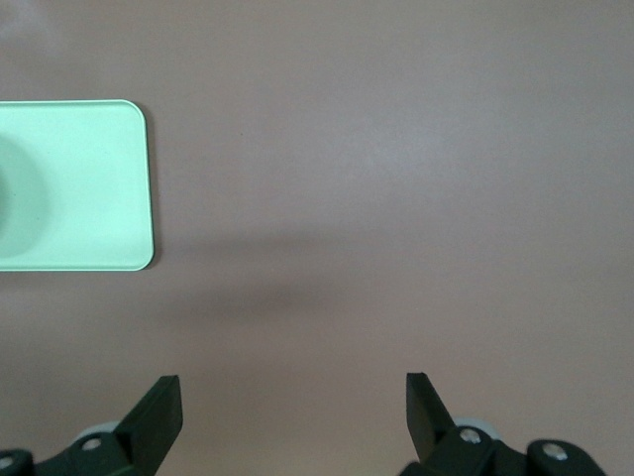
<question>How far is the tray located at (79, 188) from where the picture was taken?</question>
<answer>Approximately 60.5 cm.</answer>
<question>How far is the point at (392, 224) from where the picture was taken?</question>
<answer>Approximately 59.5 cm.</answer>
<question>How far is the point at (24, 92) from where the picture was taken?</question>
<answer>Approximately 59.1 cm.</answer>
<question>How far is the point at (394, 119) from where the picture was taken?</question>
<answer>Approximately 57.4 cm.</answer>
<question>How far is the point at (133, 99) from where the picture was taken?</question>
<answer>Approximately 58.6 cm.</answer>
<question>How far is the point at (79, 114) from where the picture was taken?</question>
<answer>Approximately 59.0 cm.</answer>
